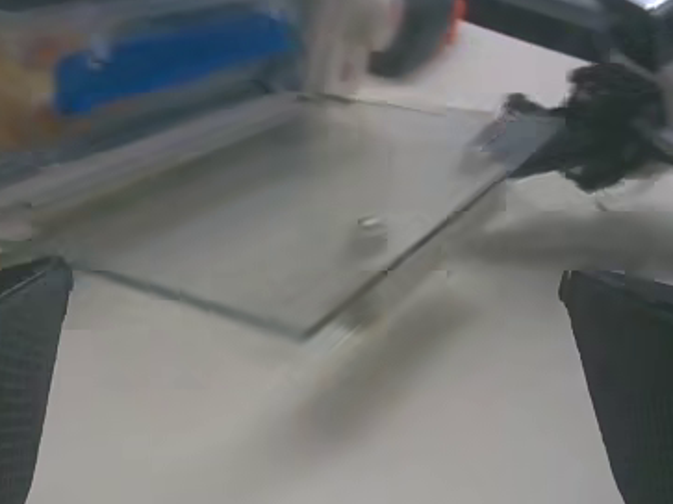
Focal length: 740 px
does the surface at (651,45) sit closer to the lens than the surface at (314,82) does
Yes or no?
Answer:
Yes
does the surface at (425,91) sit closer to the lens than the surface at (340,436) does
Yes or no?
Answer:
No
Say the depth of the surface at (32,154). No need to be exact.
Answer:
0.26 meters
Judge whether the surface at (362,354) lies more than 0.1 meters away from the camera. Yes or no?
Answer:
Yes
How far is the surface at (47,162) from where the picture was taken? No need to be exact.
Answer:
0.27 meters
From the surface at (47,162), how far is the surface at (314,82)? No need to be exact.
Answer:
0.19 meters
